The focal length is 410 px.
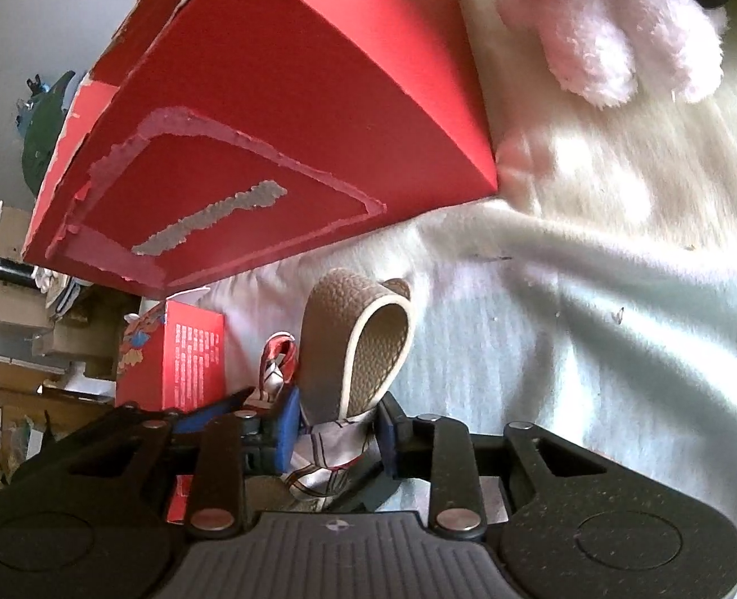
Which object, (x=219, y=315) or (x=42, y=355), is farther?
(x=42, y=355)

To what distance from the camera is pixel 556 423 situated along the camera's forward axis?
0.126 m

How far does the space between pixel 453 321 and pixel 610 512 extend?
0.110 metres

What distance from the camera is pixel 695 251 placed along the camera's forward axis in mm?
105

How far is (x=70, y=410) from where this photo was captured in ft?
6.544

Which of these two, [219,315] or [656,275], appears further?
[219,315]

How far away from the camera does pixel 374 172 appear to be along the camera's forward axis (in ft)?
0.487

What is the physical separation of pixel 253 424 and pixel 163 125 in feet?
0.317

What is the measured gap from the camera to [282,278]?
0.225 metres

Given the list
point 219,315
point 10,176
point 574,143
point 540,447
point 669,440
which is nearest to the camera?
point 540,447

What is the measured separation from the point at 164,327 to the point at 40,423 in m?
2.375

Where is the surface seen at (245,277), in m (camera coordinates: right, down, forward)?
(-0.076, -0.014, 0.251)

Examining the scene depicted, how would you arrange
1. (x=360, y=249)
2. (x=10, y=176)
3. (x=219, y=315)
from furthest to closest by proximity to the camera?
(x=10, y=176)
(x=219, y=315)
(x=360, y=249)

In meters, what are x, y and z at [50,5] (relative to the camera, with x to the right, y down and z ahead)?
(-0.616, -0.586, 0.487)

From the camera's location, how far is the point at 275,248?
8.48 inches

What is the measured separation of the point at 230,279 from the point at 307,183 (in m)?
0.130

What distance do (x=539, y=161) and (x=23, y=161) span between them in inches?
36.02

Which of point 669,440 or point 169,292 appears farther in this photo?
point 169,292

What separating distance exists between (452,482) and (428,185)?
11.7cm

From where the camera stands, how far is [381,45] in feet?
0.334

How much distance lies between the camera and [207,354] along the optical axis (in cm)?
23.8

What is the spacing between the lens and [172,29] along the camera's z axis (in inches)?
3.13

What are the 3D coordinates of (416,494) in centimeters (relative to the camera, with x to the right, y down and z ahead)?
(1.8, 6.9, 13.6)
